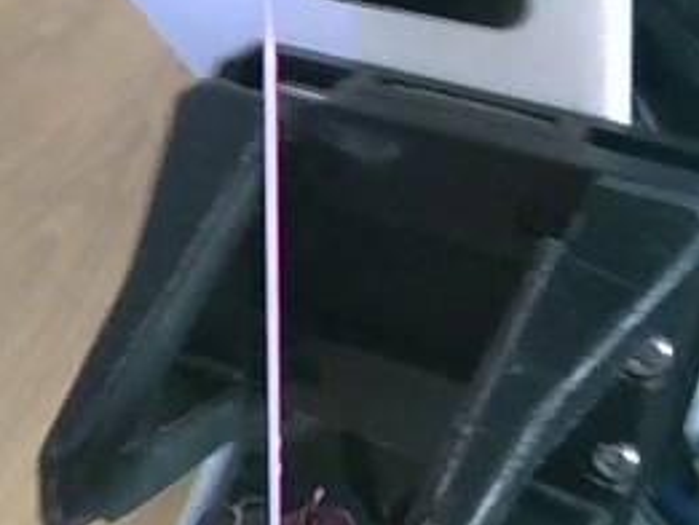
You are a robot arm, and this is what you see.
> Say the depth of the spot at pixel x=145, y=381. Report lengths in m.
0.148
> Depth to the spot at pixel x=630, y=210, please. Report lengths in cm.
16.1
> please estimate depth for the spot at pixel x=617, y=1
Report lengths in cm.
17.7
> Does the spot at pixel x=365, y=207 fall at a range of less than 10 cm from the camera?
No.
